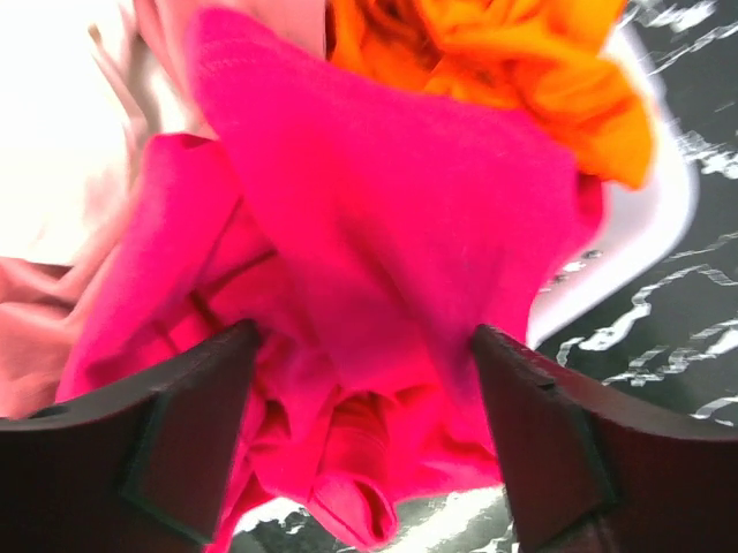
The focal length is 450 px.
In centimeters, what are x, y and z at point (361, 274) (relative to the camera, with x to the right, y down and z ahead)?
(-0.3, -0.2, 13.9)

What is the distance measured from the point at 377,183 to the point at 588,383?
0.247ft

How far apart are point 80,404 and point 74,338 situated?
0.304ft

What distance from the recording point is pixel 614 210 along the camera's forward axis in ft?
0.72

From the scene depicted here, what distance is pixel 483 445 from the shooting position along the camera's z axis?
17.0 centimetres

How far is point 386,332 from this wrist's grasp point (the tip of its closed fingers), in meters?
0.008

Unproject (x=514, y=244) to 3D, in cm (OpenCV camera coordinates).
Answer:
(5.0, -1.2, 15.5)

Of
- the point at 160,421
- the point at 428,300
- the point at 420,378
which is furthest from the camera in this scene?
the point at 420,378

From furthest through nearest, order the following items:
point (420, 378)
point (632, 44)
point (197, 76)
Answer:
point (632, 44) → point (420, 378) → point (197, 76)

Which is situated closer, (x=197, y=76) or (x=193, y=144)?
(x=197, y=76)

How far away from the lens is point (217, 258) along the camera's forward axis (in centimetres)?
14.2

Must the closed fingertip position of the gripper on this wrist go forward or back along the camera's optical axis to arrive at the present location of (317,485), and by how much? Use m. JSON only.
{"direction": "forward", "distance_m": 0.029}

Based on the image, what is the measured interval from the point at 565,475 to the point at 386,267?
0.08 metres

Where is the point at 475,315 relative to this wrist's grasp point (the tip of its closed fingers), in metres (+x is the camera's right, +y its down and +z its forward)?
(0.037, -0.008, 0.000)

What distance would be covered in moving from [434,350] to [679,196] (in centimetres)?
14.6

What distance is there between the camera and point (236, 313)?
0.483 feet

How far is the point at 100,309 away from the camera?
5.13 inches

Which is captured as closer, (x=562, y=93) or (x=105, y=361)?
(x=105, y=361)

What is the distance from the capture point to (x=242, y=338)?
0.434ft

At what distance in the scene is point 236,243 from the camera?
5.59 inches

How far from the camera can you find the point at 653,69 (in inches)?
11.96

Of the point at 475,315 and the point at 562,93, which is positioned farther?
the point at 562,93

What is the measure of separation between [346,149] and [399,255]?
34 mm

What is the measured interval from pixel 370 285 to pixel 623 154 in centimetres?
11.6

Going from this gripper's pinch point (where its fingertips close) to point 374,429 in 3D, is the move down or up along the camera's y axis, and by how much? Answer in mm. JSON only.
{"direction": "down", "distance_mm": 41}

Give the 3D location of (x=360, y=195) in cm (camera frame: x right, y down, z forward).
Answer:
(-0.3, -2.5, 13.0)

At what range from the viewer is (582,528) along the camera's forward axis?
0.07 meters
